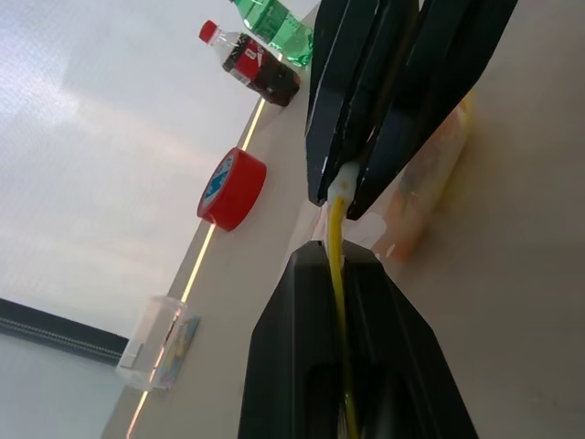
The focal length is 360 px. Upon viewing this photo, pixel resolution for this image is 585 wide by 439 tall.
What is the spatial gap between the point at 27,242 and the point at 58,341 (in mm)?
195

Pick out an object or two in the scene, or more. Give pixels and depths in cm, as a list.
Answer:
- orange snack [408, 218]: 18.7 cm
- small white clip [345, 187]: 7.9 cm

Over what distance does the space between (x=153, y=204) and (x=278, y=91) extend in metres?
0.41

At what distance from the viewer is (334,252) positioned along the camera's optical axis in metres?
0.07

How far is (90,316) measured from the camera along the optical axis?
28.41 inches

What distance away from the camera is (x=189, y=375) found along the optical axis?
14.50 inches

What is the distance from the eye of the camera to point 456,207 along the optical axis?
0.18 m

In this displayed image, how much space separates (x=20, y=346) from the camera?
2.159 ft

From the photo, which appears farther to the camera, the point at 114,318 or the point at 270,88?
the point at 114,318

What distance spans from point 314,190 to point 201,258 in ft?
1.58

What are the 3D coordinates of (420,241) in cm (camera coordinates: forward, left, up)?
(18.7, -6.6, -1.1)

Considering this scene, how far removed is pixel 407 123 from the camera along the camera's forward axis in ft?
0.22

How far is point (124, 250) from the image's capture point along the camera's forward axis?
75.2 cm

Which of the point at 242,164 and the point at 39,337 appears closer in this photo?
the point at 242,164

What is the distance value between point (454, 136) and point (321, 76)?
141 mm

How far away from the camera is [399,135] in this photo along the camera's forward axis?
70 millimetres

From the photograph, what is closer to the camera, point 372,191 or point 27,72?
point 372,191

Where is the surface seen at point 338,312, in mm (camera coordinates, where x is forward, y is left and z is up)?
(68, -9, -17)
